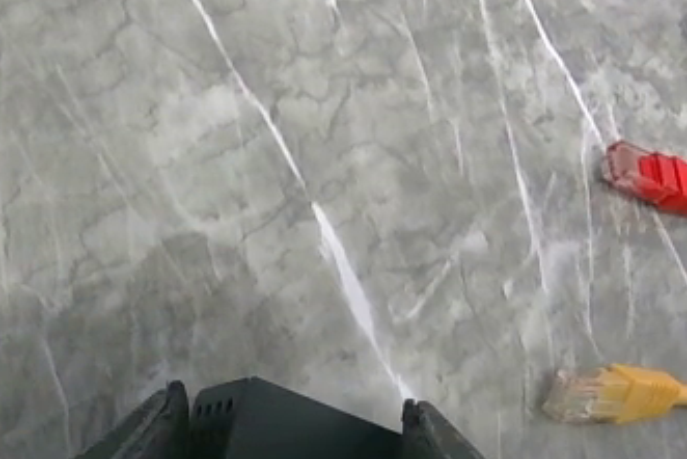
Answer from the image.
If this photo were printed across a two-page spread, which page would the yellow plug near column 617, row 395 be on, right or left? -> right
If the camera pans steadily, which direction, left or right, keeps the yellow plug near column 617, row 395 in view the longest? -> right
